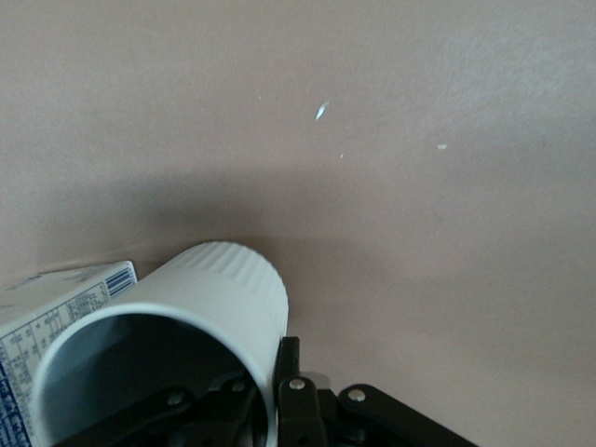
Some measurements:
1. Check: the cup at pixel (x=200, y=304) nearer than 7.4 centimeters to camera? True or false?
false
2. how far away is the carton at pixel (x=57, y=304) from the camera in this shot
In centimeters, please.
16.5 centimeters
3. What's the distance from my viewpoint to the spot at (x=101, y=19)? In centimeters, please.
19.3 centimeters
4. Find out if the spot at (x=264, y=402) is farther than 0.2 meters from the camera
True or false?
false
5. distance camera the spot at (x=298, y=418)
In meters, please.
0.093 meters
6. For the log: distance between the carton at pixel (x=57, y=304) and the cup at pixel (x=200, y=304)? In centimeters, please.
8.3 centimeters
